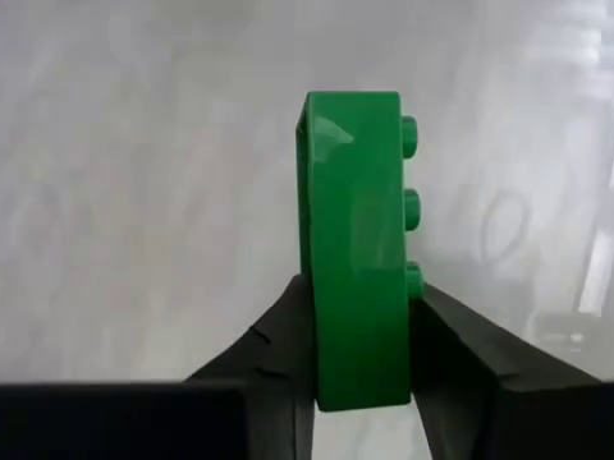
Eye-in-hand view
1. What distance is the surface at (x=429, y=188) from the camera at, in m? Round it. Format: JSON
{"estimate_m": 0.16}
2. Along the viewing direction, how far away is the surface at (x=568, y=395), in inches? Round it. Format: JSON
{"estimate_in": 2}
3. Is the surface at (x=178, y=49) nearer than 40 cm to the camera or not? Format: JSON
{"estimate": true}
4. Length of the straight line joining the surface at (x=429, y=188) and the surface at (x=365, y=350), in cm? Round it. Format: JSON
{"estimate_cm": 10}
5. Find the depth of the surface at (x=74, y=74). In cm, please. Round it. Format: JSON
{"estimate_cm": 23}
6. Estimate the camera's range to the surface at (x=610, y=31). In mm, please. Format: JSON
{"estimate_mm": 153}
